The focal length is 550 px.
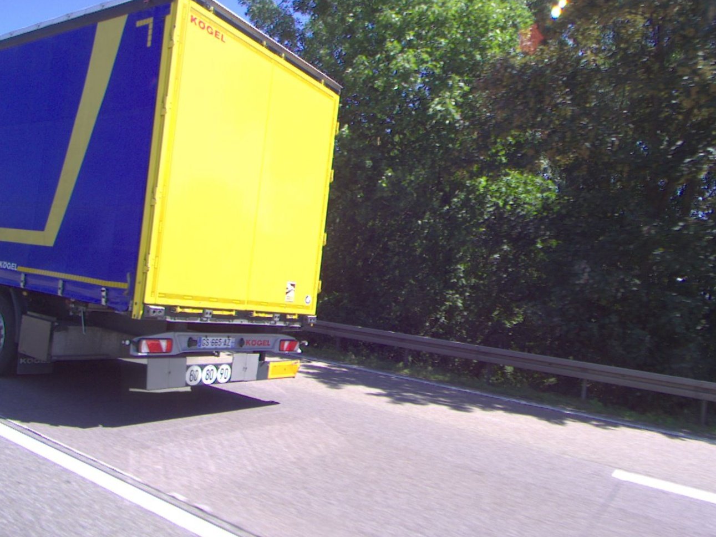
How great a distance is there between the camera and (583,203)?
11722 millimetres

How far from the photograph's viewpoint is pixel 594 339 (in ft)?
34.7

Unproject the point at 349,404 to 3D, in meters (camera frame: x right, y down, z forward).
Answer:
(-0.11, 1.80, 7.42)

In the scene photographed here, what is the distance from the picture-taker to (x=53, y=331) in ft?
19.5

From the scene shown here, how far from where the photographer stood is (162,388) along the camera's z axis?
23.2 ft

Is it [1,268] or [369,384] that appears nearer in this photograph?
[1,268]

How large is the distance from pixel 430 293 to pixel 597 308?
12.7 ft

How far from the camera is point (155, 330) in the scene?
589 centimetres

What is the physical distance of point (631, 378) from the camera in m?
9.66

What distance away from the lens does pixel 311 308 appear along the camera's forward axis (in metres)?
5.61

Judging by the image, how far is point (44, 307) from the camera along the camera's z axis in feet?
20.0

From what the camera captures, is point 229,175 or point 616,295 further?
point 616,295

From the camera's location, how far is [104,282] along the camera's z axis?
5.41 m

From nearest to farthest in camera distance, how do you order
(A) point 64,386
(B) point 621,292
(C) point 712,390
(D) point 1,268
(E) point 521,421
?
(A) point 64,386 → (D) point 1,268 → (E) point 521,421 → (C) point 712,390 → (B) point 621,292

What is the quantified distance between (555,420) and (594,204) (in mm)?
5234

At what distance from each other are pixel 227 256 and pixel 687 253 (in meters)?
9.16

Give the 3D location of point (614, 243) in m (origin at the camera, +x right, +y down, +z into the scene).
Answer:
(5.12, -0.47, 10.83)

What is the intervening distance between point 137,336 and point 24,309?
6.30 feet

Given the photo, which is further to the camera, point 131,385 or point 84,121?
point 131,385

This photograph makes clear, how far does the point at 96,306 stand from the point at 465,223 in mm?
9905

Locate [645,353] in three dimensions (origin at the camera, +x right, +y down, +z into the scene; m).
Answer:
(5.41, 1.52, 10.02)

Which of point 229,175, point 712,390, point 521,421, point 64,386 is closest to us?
point 229,175

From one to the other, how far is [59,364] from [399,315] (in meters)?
9.30
